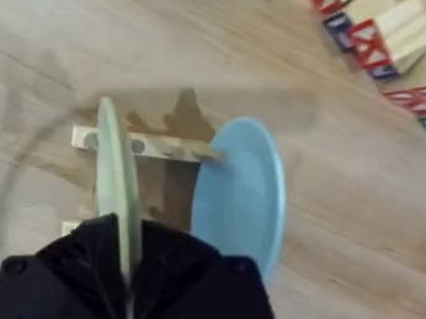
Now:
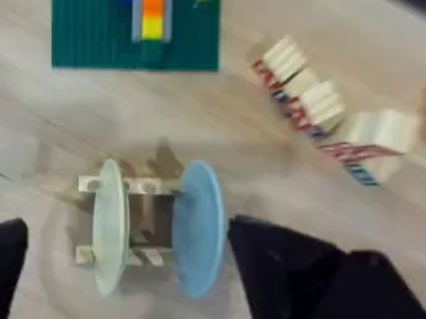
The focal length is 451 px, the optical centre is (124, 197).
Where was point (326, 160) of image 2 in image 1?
[394, 112]
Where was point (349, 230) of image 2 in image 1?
[419, 205]
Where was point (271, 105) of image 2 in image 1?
[322, 35]
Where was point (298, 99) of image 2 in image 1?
[369, 25]
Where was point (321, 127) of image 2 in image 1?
[395, 65]
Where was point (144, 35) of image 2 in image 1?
out of view
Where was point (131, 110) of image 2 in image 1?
[131, 44]
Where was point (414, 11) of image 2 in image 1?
out of view
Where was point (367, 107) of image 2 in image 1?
out of view
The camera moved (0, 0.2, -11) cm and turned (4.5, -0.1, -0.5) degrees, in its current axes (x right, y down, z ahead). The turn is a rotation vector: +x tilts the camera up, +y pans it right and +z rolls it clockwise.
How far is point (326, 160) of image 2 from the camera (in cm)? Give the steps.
Match in image 1: (394, 112)
Lens distortion: small
Corrected for the turn = (394, 112) rotated by (-4.5, 0.1, 0.5) degrees = (393, 150)
Shift in x = 393 - 326 = 67 px
Pixels from centre = 393 - 124 = 269 px
Depth = (focal length * move right - pixels from centre * move ahead) / shift = (451 * 0 - 269 * (-11)) / 67 = (0 - (-2959)) / 67 = 2959 / 67 = 44.2 cm
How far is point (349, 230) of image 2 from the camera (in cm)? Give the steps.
Match in image 1: (419, 205)
Lens distortion: small
Corrected for the turn = (419, 205) rotated by (-4.5, 0.1, 0.5) degrees = (421, 243)
Shift in x = 421 - 349 = 72 px
Pixels from centre = 421 - 124 = 297 px
Depth = (focal length * move right - pixels from centre * move ahead) / shift = (451 * 0 - 297 * (-11)) / 72 = (0 - (-3267)) / 72 = 3267 / 72 = 45.4 cm
